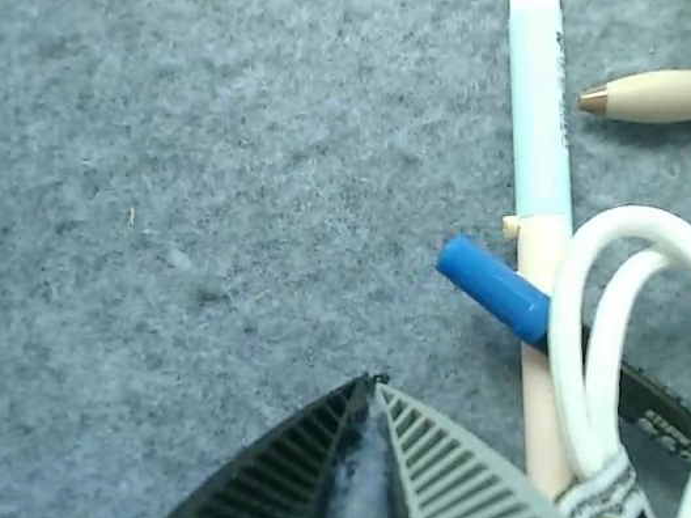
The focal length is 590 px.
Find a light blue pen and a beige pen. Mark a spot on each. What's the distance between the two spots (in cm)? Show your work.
Light blue pen: at (538, 107), depth ≈ 13.0 cm
Beige pen: at (656, 96), depth ≈ 13.2 cm
Gap in the image plane ≈ 2.7 cm
Depth gap = 13.2 − 13.0 = 0.2 cm
Straight-line distance = √(gap in the image plane² + depth gap²) = √(2.7² + 0.2²) = 2.7 cm
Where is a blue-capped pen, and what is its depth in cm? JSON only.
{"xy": [494, 289], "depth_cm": 11.9}
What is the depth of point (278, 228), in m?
0.15
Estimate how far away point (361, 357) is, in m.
0.14
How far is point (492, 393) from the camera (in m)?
0.14
